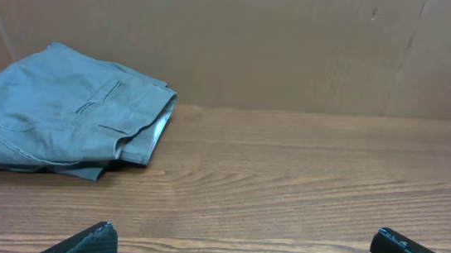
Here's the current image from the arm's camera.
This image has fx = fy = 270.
the grey shorts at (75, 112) offset left or right of the jaws ... 26 cm left
the grey shorts depth along approach from the gripper tips ... 31 cm
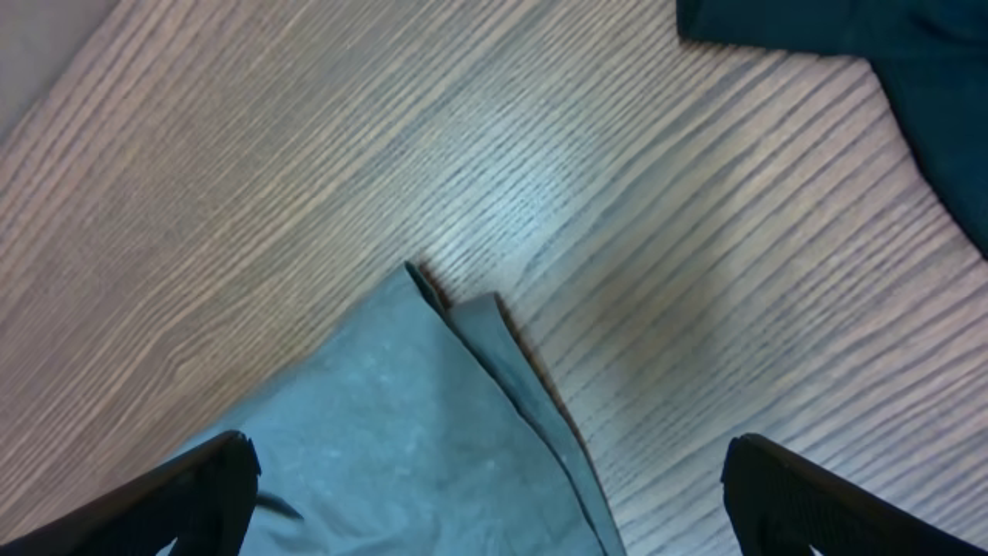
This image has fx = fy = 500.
the dark cloth at (920, 37) offset left or right of the jaws ... 18 cm right
the dark cloth at (920, 37) depth along approach from the gripper tips ... 16 cm
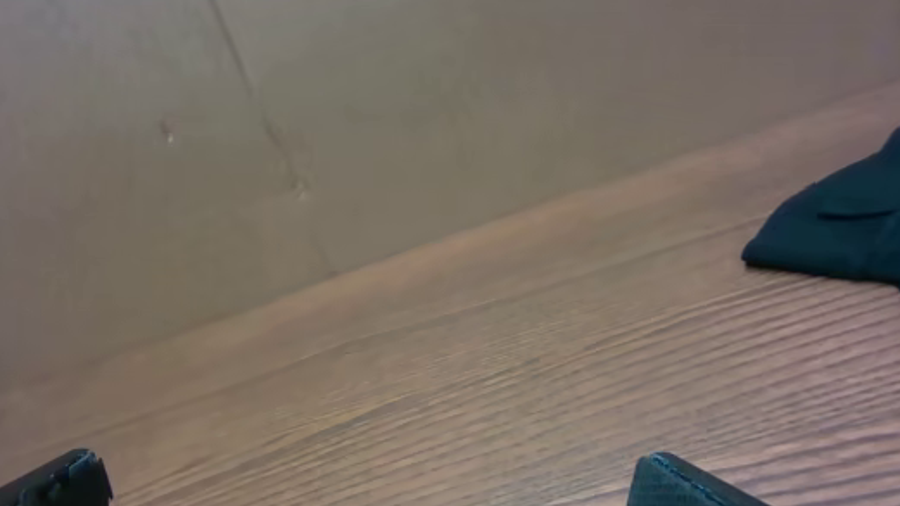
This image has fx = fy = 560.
the dark cloth at (843, 232) offset left or right of the jaws ... 31 cm right
the dark cloth at (843, 232) depth along approach from the gripper tips ... 28 cm
